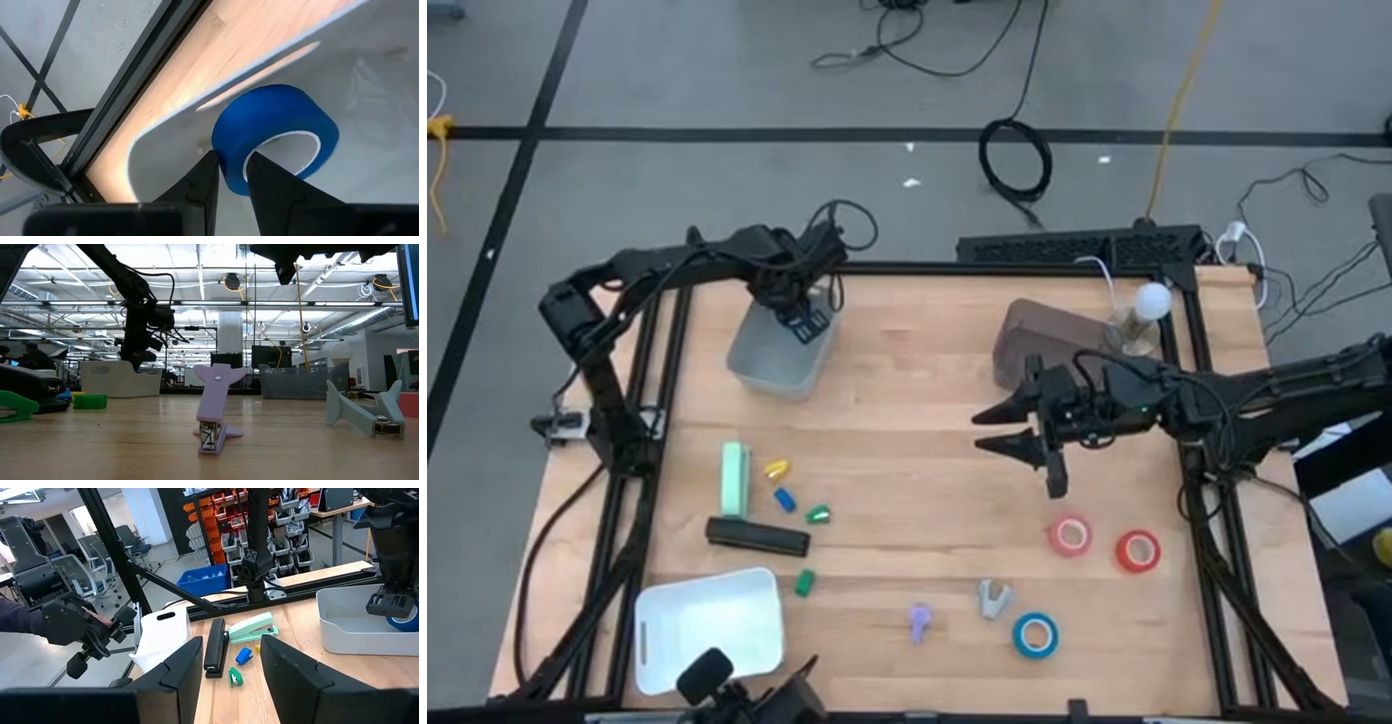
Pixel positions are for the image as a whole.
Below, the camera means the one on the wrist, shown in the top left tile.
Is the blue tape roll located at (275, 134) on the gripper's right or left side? right
